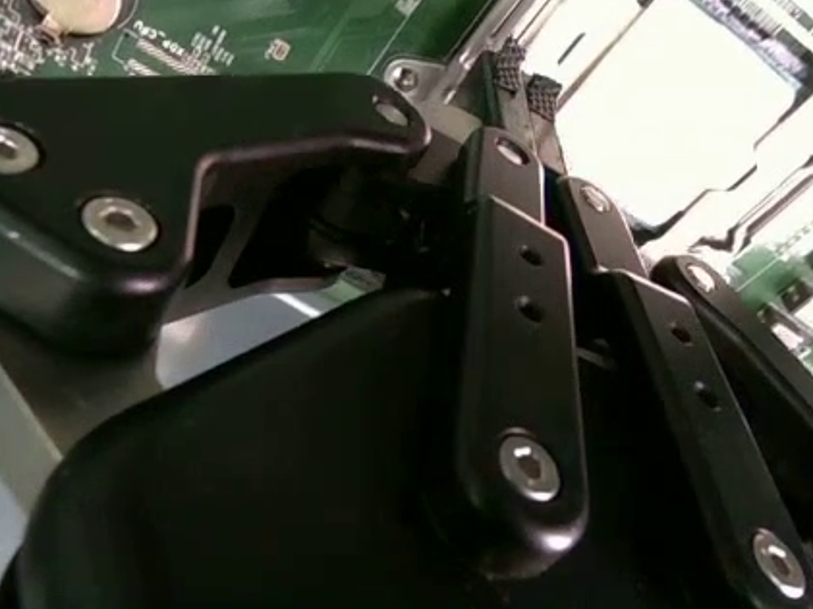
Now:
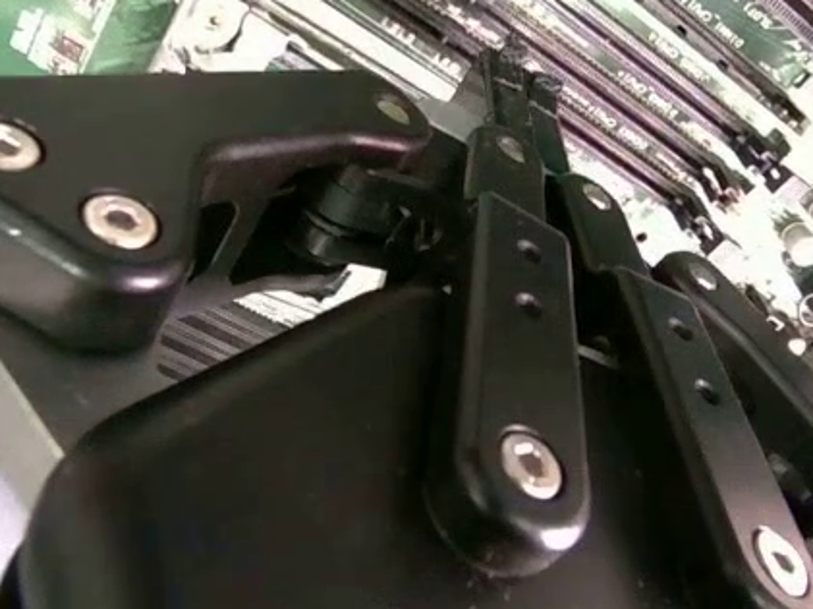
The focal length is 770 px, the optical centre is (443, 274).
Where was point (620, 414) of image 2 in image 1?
on the gripper
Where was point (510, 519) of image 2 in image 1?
moved
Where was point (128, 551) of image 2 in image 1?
on the gripper
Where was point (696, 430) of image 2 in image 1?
on the gripper
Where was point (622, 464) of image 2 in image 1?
on the gripper
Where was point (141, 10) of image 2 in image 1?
out of view
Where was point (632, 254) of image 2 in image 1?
on the gripper
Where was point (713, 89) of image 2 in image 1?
out of view
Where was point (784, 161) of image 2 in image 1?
out of view
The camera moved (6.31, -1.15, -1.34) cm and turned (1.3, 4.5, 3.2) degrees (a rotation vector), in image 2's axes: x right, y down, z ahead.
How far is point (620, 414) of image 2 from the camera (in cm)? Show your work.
Same point in image 1: it moves with the camera, so can't triangulate
Estimated depth ≈ 9.5 cm
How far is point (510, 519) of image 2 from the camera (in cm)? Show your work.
Same point in image 1: it moved, so can't triangulate
Estimated depth ≈ 6.5 cm
